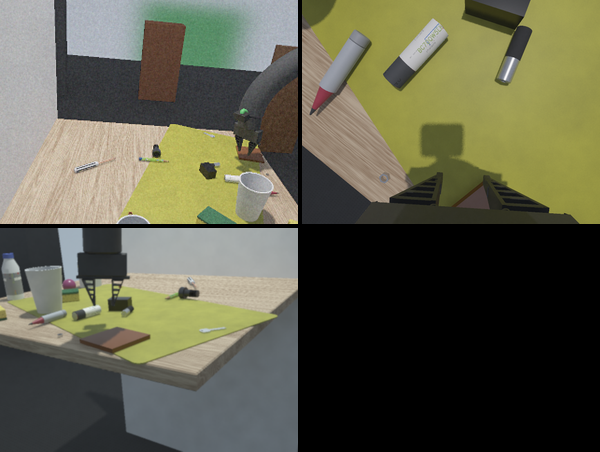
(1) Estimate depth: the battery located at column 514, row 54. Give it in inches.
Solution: 6.4
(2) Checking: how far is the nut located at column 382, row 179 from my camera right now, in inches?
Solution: 8.0
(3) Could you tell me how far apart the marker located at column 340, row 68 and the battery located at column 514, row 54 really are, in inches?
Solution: 6.5
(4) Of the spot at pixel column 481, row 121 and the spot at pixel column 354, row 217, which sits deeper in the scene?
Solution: spot at pixel column 354, row 217
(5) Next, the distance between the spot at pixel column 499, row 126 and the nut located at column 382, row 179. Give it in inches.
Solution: 5.5
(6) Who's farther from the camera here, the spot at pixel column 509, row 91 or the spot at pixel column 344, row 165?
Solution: spot at pixel column 344, row 165
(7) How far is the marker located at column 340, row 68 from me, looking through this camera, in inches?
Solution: 7.0
